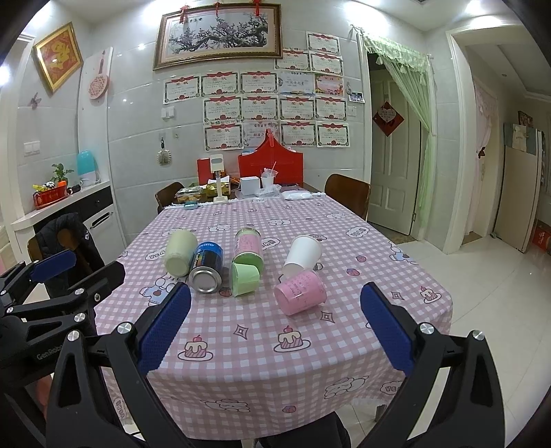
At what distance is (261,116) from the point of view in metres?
1.373

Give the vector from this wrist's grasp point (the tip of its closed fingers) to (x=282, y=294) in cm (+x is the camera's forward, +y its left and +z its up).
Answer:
(19.2, -1.1, -7.3)

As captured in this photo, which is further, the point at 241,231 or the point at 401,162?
the point at 401,162

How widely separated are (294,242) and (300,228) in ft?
0.745

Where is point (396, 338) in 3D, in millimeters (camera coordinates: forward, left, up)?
(69, -51, -48)

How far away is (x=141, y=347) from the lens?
0.195 ft

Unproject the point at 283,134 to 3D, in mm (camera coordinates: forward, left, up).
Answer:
(1444, -63, 653)

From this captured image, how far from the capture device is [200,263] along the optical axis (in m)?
0.378

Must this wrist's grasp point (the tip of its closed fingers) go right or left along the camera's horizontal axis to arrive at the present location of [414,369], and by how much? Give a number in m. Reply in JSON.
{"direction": "right", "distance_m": 0.044}

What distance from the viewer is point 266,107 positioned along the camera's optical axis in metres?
1.353

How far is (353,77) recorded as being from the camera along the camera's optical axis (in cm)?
134.1

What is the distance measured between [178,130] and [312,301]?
1.469 m

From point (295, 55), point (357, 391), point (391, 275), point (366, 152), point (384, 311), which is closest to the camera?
point (384, 311)

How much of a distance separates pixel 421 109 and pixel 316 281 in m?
2.151

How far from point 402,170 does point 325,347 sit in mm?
2411

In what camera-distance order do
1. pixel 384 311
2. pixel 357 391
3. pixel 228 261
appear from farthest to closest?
pixel 228 261 → pixel 357 391 → pixel 384 311

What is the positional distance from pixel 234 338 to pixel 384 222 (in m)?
2.592

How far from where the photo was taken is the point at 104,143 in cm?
117.9

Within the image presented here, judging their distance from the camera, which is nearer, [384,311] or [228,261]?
[384,311]

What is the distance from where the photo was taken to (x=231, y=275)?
412 millimetres

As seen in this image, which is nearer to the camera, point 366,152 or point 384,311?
point 384,311

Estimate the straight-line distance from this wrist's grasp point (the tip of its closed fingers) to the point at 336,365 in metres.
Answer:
0.212

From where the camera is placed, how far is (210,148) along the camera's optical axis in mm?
1392

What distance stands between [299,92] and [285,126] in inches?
11.71

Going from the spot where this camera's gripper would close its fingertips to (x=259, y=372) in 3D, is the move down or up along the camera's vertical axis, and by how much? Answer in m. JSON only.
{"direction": "down", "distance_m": 0.159}

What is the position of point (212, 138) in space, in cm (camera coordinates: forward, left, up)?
(137.1, 43.6, 60.8)

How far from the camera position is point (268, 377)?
0.746 ft
